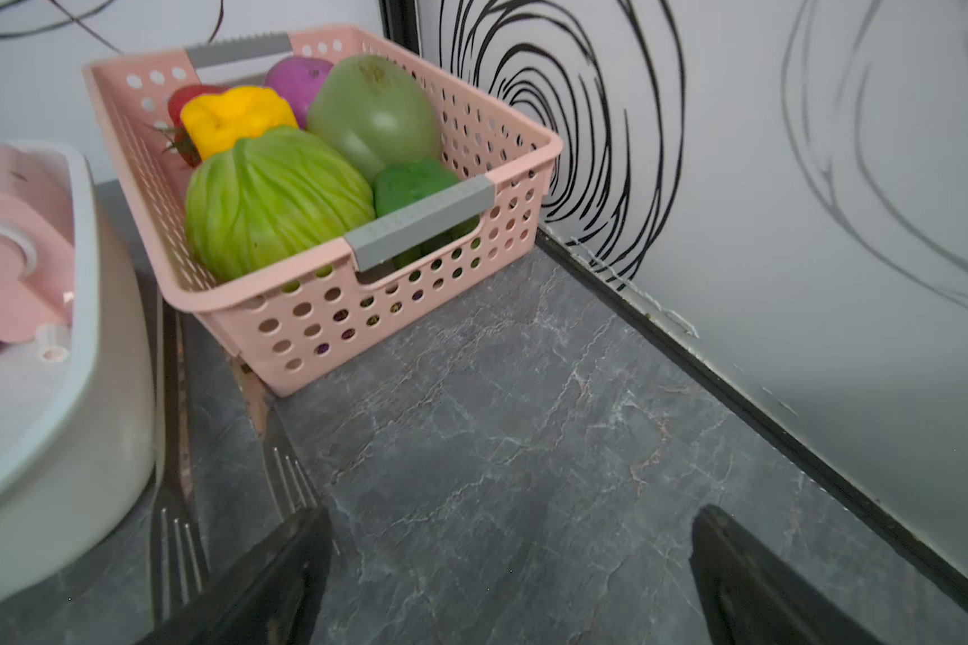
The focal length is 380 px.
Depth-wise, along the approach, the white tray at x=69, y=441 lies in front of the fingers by 29 millimeters.
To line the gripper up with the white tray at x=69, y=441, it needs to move 147 millimeters to the left.
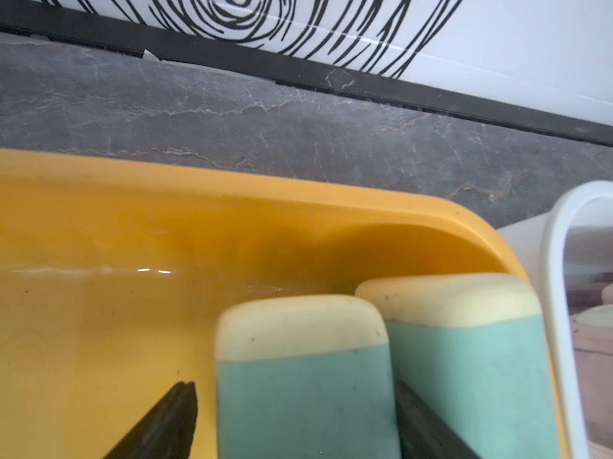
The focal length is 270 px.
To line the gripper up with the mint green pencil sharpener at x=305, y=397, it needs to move 5 millimeters to the right.
